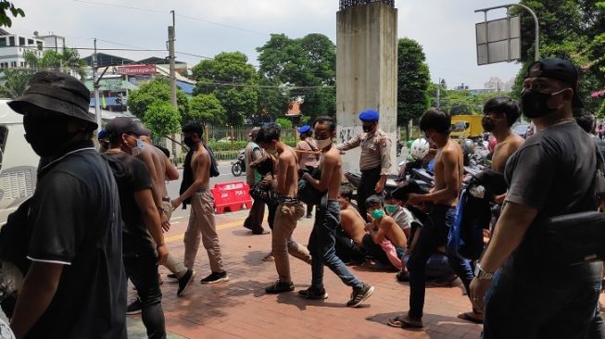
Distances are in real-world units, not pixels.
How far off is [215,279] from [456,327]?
266 cm

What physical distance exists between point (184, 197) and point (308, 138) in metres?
3.11

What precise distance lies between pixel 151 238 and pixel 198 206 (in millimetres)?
1738

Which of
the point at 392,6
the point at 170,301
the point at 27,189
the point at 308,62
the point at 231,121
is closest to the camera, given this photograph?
the point at 170,301

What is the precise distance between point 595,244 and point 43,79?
239cm

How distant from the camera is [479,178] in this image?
3.12 meters

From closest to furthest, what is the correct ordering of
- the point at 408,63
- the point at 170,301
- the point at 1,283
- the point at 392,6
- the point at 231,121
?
the point at 1,283
the point at 170,301
the point at 392,6
the point at 408,63
the point at 231,121

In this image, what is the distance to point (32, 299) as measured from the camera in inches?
68.2

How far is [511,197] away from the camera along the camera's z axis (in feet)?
7.29

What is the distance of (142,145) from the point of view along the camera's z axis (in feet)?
16.1

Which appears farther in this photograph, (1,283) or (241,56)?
(241,56)

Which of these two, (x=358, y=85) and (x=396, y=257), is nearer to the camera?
(x=396, y=257)

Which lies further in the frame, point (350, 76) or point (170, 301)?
point (350, 76)

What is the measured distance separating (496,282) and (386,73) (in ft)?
24.6

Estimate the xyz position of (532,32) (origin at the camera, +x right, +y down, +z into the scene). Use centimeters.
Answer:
(1302, -775, 2841)

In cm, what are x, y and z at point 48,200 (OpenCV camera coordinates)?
(-87, 11, 171)

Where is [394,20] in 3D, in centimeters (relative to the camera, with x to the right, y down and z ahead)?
(175, -284, 959)

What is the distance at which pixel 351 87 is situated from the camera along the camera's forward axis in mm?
9672

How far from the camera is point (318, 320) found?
4430 mm

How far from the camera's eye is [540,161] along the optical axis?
2.18m

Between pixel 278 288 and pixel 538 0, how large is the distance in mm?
29237

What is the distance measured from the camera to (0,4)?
11.8 ft

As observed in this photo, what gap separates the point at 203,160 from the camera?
5336mm
